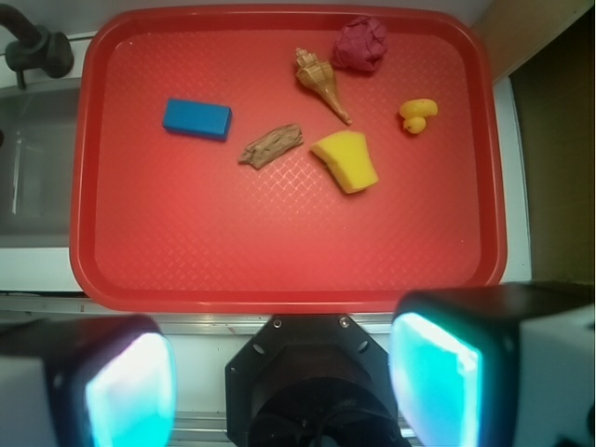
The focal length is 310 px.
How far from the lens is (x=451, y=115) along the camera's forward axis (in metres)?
0.30

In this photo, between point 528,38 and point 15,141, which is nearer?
point 528,38

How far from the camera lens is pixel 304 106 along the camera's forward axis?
11.81 inches

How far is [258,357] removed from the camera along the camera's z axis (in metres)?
0.27

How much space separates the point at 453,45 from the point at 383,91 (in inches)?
3.92

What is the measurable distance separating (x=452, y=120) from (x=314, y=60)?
152 millimetres

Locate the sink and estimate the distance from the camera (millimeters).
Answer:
(28, 185), 297 millimeters

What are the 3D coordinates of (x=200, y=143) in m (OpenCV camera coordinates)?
(-0.080, -0.081, 0.295)

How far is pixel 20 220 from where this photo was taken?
29.5cm

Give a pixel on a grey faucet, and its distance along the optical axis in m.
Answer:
[37,52], 0.270 m

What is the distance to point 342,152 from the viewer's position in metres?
0.27

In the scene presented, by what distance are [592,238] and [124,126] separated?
44.0 cm

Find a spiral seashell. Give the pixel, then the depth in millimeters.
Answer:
(320,83), 285 millimeters

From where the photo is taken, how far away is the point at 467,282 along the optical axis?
0.29m

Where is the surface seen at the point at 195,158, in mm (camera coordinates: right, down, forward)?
(-85, -67, 294)

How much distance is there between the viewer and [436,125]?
30.2cm

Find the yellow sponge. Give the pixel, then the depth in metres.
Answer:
[345,161], 0.264 metres

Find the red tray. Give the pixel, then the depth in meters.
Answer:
(280,270), 0.287 meters

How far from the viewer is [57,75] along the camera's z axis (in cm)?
30.2

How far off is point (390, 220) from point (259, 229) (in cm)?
12.5

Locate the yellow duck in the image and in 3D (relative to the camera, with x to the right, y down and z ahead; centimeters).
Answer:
(417, 114), at (12.5, -10.5, 27.9)

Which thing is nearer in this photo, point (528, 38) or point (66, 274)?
point (528, 38)
